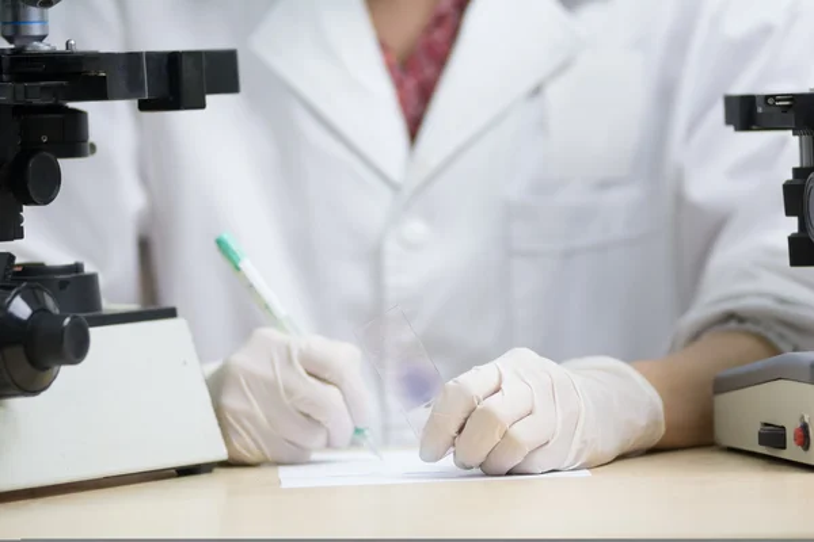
Whats the length of the green pen at pixel (272, 306)
Use centimeters.
approximately 14.5 centimeters
Do you know how wide the green pen at pixel (272, 306) is? Use centimeters.
approximately 0.8 centimeters
Say the depth of the paper on desk at pixel (384, 472). Use centimeters.
approximately 92.9 centimeters
